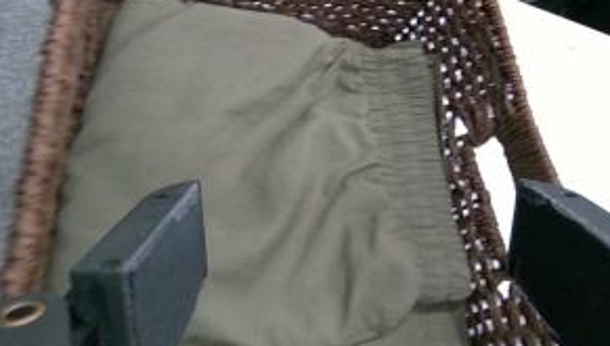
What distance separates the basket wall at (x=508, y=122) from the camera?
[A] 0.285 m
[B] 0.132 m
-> A
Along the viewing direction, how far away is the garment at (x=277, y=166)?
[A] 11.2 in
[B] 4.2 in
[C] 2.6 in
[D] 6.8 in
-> A
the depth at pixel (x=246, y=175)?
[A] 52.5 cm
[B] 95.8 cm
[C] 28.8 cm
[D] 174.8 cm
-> C
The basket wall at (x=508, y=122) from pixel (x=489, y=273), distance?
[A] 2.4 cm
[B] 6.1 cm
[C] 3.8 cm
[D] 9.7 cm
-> D
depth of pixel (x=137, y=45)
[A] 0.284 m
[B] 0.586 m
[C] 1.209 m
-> A
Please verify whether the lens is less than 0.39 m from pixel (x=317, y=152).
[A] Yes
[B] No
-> A
